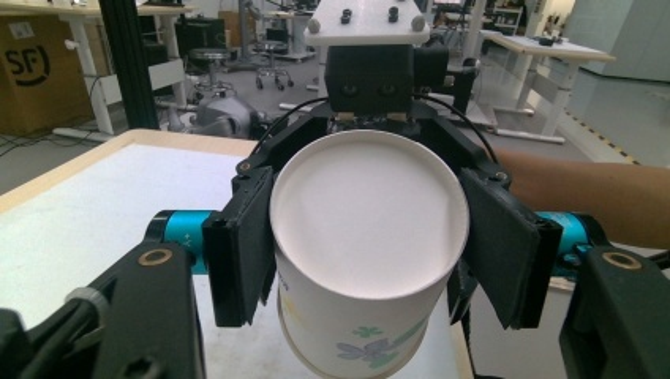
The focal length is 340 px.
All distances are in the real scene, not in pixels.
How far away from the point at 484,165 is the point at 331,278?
0.289 ft

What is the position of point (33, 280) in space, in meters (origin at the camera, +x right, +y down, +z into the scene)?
(-0.281, 0.086, 0.318)

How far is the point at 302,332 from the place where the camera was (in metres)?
0.099

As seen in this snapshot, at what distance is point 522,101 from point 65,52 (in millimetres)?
3523

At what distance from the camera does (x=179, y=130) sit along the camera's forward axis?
2.015 m

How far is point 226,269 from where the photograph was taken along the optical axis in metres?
0.075

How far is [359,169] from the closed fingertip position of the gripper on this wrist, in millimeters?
18

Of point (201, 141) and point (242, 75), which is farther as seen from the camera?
point (242, 75)

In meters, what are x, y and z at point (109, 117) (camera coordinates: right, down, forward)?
(-1.386, -0.437, 2.102)

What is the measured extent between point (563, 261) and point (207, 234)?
0.079 m

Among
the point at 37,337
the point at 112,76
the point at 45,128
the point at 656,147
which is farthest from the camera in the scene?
the point at 656,147

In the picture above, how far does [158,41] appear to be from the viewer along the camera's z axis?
7.758 feet

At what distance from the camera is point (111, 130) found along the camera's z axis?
204.1cm

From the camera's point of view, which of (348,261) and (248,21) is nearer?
(348,261)

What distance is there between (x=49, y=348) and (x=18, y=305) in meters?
0.339

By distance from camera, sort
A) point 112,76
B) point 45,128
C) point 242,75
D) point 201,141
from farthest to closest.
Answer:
point 242,75, point 45,128, point 112,76, point 201,141

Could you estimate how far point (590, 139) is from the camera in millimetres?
2676

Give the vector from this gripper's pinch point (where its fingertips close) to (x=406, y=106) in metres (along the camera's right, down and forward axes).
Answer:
(0.027, -0.048, 0.062)

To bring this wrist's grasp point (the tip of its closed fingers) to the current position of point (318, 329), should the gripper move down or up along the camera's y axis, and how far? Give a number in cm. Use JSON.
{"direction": "down", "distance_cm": 3.1}

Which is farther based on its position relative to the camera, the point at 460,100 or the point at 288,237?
the point at 460,100

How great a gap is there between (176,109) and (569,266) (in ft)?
8.937

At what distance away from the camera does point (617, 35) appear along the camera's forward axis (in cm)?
378.6

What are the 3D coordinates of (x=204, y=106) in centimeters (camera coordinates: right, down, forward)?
(-76.1, -48.1, 201.1)

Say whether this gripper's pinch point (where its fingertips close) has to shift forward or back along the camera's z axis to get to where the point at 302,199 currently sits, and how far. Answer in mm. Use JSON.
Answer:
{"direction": "back", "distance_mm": 20}

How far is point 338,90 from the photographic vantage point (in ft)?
0.558

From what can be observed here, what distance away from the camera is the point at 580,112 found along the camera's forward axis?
3.216 meters

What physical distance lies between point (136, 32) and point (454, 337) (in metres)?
1.358
